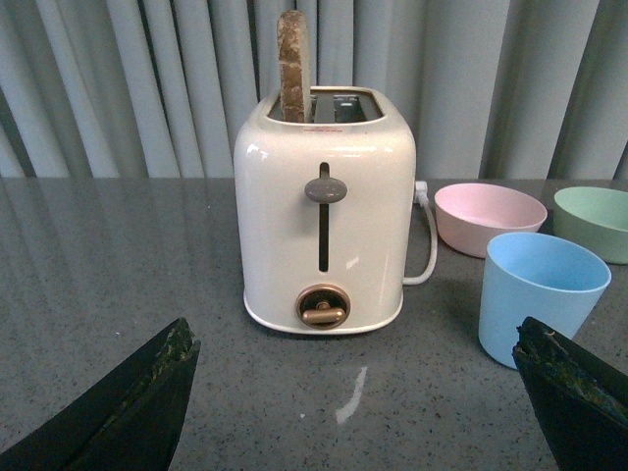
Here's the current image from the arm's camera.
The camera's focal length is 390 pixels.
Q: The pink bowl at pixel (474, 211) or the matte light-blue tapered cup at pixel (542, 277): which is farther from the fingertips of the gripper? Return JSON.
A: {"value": "pink bowl"}
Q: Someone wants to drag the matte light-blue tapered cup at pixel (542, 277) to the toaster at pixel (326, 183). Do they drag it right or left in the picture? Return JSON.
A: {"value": "left"}
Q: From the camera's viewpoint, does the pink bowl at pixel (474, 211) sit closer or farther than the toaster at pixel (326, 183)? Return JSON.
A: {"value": "farther"}
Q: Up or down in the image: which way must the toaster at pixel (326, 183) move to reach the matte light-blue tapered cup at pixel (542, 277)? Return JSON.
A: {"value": "down"}
